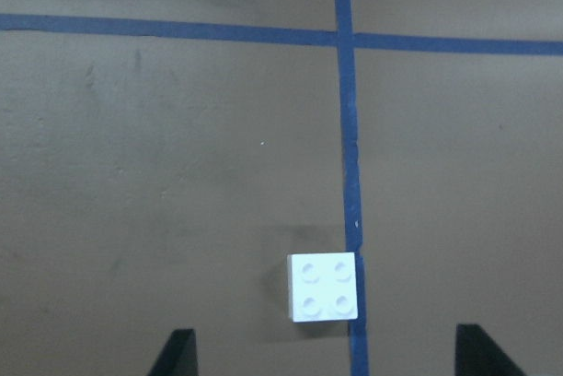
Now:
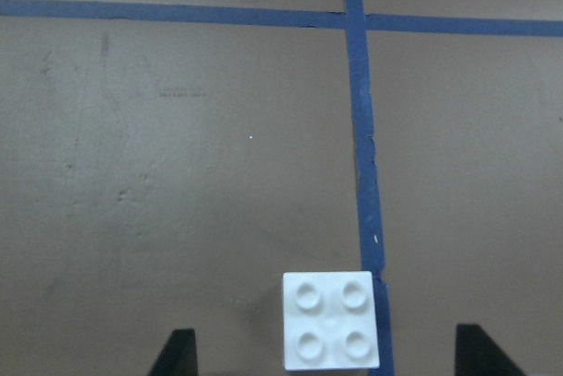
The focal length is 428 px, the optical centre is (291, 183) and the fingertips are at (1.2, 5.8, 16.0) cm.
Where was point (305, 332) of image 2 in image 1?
[308, 297]
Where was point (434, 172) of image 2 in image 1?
[403, 171]
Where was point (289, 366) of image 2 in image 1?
[296, 319]
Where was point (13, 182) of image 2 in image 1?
[75, 182]
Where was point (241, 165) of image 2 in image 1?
[255, 167]
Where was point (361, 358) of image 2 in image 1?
[346, 313]
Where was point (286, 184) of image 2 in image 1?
[290, 182]
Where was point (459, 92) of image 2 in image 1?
[425, 104]
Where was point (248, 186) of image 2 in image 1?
[261, 184]
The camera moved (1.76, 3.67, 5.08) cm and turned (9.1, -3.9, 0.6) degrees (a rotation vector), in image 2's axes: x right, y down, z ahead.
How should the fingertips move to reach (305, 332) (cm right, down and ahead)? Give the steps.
Match in image 1: (308, 297)
Lens distortion: small
Without the rotation = (308, 297) rotated by (-9.1, 3.9, -0.6) degrees = (341, 374)
Shift in y = 374 - 332 = 42 px
Pixels from centre = 374 - 183 = 191 px
Depth = (focal length * move down - pixels from centre * move ahead) / shift = (428 * 3.67 - 191 * 5.08) / 42 = (1570.76 - 970.28) / 42 = 600.48 / 42 = 14.3 cm
Right of the camera = (x - centre x) * depth / focal length = (305 - 291) * 14.3 / 428 = 0.5 cm
Down from the camera = (y - centre y) * depth / focal length = (332 - 183) * 14.3 / 428 = 5.0 cm
From the fingertips = (right, down, depth) - fingertips = (0.5, 5.0, 14.3) - (1.2, 5.8, 16.0) = (-0.7, -0.8, -1.7) cm
Would the fingertips close on that exact spot? yes
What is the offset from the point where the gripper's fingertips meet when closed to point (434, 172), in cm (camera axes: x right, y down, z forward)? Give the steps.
Match in image 1: (403, 171)
Lens distortion: small
Without the rotation = (403, 171) rotated by (-9.1, 3.9, -0.6) degrees = (436, 238)
Shift in y = 238 - 172 = 66 px
Pixels from centre = 238 - 183 = 55 px
Depth = (focal length * move down - pixels from centre * move ahead) / shift = (428 * 3.67 - 55 * 5.08) / 66 = (1570.76 - 279.4) / 66 = 1291.36 / 66 = 19.6 cm
Right of the camera = (x - centre x) * depth / focal length = (434 - 291) * 19.6 / 428 = 6.5 cm
Down from the camera = (y - centre y) * depth / focal length = (172 - 183) * 19.6 / 428 = -0.5 cm
From the fingertips = (right, down, depth) - fingertips = (6.5, -0.5, 19.6) - (1.2, 5.8, 16.0) = (5.3, -6.3, 3.6) cm
Would the fingertips close on that exact spot? no
